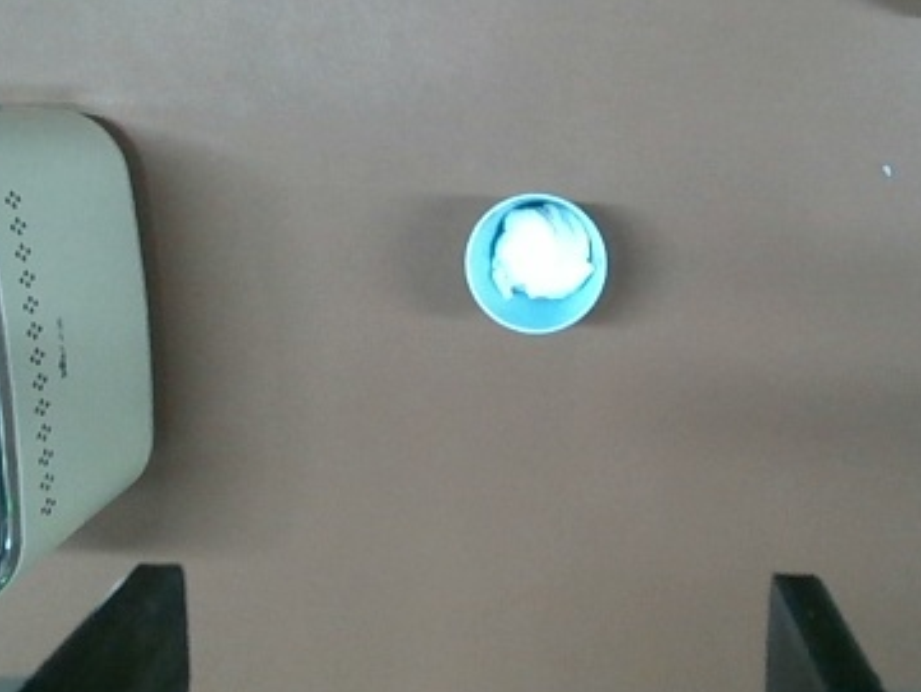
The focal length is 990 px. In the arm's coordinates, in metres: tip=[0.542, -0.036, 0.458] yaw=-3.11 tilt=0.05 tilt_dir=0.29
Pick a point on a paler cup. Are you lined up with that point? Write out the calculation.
Paler cup: at (539, 264)
Going straight down, the gripper lands at: (559, 284)
Offset right in the picture ≈ -0.012 m
Offset up in the picture ≈ 0.012 m
Picture right, in the arm's axes = (cos(yaw), sin(yaw)) = (cos(-3.11), sin(-3.11)) = (-1.000, -0.032)
Picture up, in the arm's axes = (-sin(yaw), cos(yaw)) = (0.032, -1.000)
Move = offset right × picture right + offset up × picture up = -0.012 × (-1.000, -0.032) + 0.012 × (0.032, -1.000) = (0.012, -0.012) m
Target = tip + move = (0.542, -0.036) + (0.012, -0.012) = (0.554, -0.048) m
Distance to move = √(0.012² + (-0.012)²) = 0.017 m
Lined up (within 0.02 m)? 0.017 < 0.02, so yes
